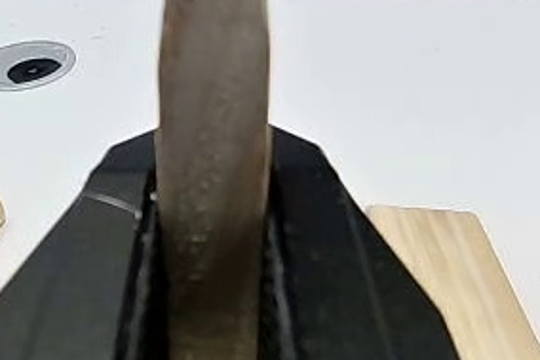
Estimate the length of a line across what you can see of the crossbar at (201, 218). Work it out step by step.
Real size ~ 1.3 cm
Endpoints: (158, 218), (265, 218)
Size in pixels = 265 - 158 = 107 px
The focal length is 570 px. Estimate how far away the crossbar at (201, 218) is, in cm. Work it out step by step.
Depth = focal length * real size / size in pixels = 570 * 1.3 / 107 = 6.9 cm
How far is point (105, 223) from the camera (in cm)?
6.8
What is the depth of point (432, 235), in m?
0.185
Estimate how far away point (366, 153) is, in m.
0.253
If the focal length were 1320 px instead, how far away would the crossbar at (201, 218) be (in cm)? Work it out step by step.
Depth = focal length * real size / size in pixels = 1320 * 1.3 / 107 = 16.0 cm
